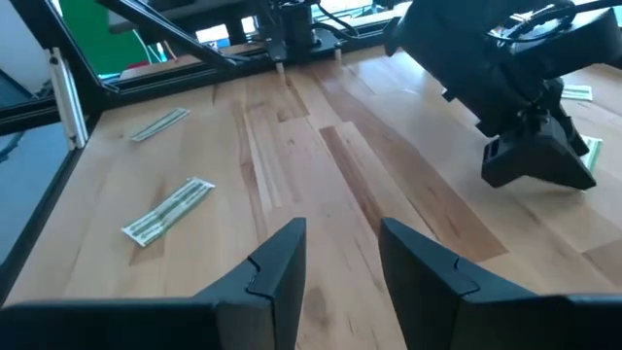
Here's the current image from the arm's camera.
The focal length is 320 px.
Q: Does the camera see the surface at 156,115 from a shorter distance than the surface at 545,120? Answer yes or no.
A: no
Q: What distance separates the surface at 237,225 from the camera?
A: approx. 29.5 centimeters
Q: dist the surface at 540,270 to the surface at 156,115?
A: approx. 51.5 centimeters
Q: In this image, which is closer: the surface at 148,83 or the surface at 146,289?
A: the surface at 146,289
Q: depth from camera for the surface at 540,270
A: approx. 22.3 centimeters
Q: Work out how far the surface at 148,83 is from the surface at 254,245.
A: approx. 45.0 centimeters
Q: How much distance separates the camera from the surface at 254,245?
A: approx. 27.4 centimeters
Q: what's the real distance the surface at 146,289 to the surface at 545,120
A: approx. 34.2 centimeters
